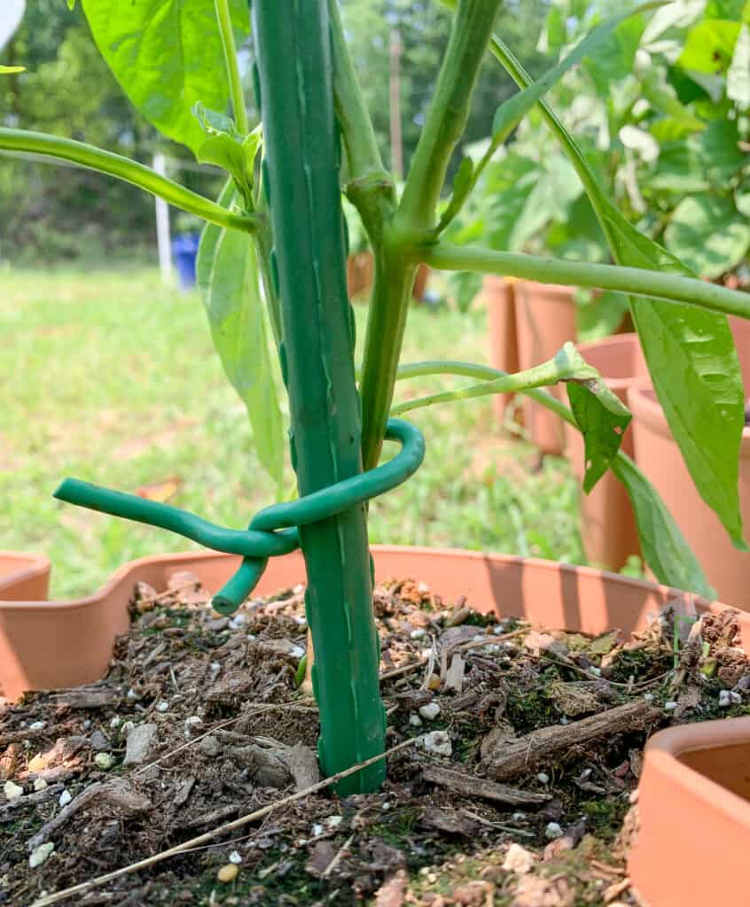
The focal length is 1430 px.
[request] 20 mm wide hole, the plant stem located at (383, 347) pass or not
[reply] Yes.
[request] From the image, estimate how long the green leaf located at (673, 344) really is. Measure in mm.
[reply] 115
[request] What's the 3D distance the green leaf located at (673, 344) to the plant stem located at (383, 347)? Measure in mm.
[reply] 62
